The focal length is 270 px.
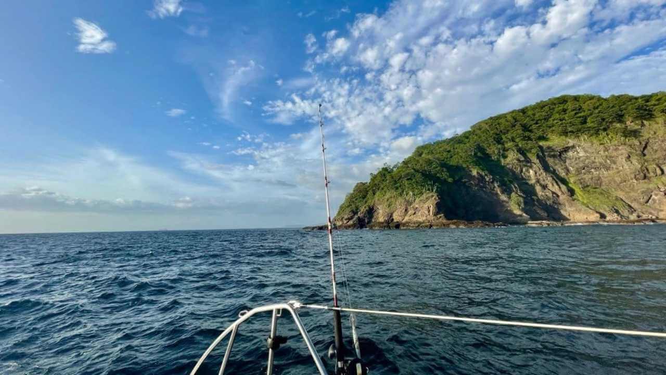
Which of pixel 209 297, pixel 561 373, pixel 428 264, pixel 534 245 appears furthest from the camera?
pixel 534 245

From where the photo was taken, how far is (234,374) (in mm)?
6406

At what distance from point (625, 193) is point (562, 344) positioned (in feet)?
350

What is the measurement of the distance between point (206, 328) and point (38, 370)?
3.96 meters

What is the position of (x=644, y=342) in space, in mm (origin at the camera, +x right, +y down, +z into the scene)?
(8192, 4079, 7145)

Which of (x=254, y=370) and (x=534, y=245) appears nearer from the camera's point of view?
(x=254, y=370)

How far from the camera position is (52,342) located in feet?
27.9

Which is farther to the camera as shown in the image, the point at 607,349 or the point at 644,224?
the point at 644,224

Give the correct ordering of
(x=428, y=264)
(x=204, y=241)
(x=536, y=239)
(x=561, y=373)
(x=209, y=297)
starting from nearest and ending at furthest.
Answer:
(x=561, y=373) → (x=209, y=297) → (x=428, y=264) → (x=536, y=239) → (x=204, y=241)

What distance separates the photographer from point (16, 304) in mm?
12242

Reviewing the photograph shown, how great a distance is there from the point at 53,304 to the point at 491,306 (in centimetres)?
1853

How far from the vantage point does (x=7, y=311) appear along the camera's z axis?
11.4 meters

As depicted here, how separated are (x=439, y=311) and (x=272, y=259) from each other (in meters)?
18.4

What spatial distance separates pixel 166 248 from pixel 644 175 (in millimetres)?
120545

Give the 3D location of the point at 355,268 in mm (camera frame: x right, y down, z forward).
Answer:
(1552, 5679, 19094)

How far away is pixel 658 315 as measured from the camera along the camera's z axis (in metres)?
8.63

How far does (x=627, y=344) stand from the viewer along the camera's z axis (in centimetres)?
701

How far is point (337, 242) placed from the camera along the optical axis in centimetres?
4291

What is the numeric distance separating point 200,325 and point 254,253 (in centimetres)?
2131

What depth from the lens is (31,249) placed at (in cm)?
4641

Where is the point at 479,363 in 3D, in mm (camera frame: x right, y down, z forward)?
(3491, 4183, 6461)

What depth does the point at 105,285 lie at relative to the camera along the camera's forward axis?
15.7 meters

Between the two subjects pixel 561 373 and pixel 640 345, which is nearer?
pixel 561 373
